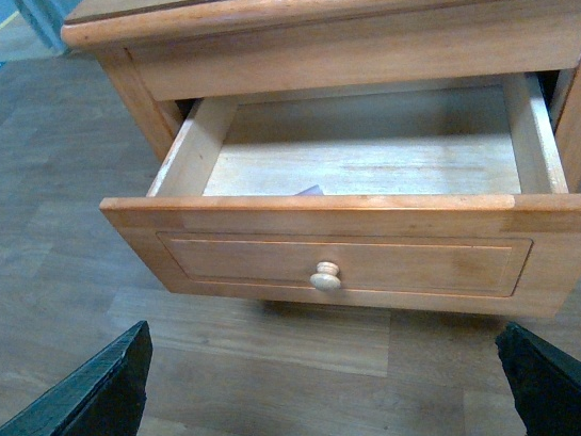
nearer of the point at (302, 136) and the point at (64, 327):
the point at (302, 136)
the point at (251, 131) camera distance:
551 millimeters
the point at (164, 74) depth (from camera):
422 millimeters
